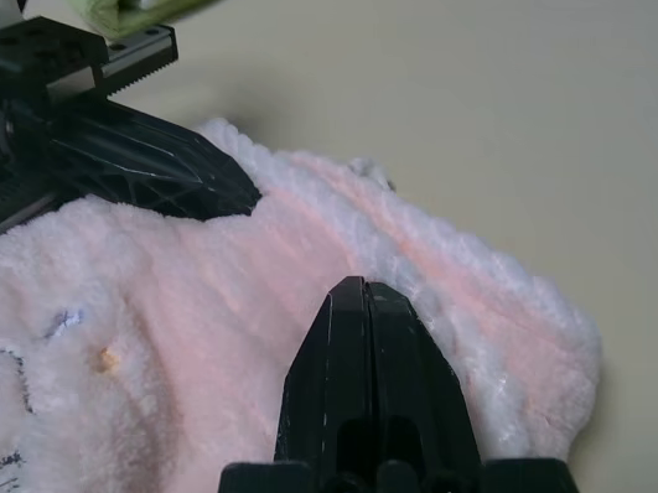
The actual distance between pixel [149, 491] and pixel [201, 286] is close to 50 millimetres.
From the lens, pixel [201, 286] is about 123 millimetres away.
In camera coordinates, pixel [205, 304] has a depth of 119 millimetres.
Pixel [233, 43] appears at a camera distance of 295 millimetres.
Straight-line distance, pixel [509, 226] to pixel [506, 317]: 58 millimetres.
